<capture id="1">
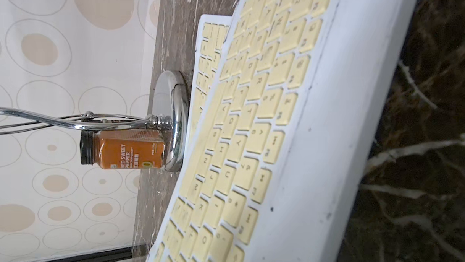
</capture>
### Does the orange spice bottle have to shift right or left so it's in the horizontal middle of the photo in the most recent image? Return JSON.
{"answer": "right"}

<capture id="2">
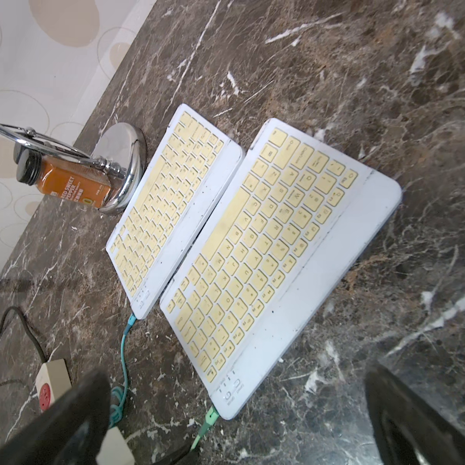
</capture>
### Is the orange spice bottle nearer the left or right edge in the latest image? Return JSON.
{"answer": "left"}

